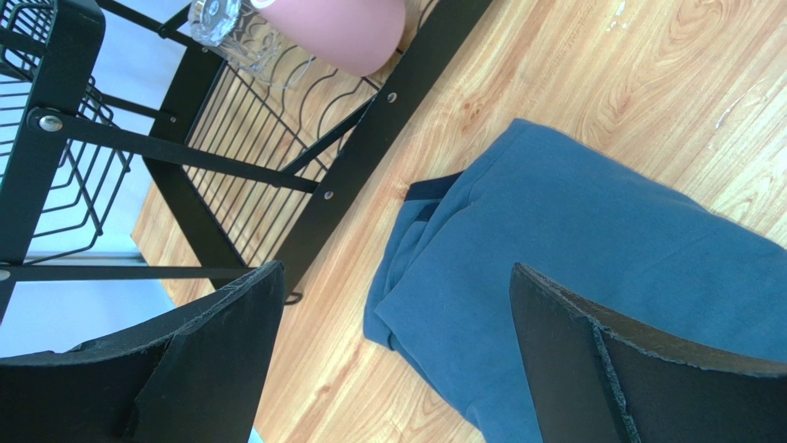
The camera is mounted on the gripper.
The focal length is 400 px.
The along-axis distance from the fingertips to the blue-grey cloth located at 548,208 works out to 92 millimeters.
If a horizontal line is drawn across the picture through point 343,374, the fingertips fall above it.
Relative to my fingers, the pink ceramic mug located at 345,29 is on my left.
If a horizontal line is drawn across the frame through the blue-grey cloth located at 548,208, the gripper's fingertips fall below it.
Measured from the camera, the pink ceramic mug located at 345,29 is 313 millimeters away.
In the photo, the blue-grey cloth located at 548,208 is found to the right of the gripper.
